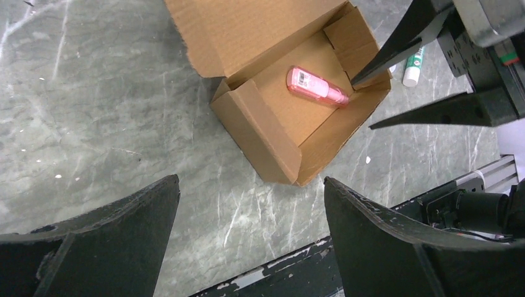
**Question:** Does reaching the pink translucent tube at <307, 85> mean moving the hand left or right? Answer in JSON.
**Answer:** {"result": "right"}

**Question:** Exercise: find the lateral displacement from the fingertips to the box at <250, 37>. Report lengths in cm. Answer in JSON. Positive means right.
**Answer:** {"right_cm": -0.4}

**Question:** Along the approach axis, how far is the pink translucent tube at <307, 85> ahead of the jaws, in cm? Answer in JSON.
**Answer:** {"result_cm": 15.1}

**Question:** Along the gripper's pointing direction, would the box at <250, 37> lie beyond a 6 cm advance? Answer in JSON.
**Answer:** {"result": true}

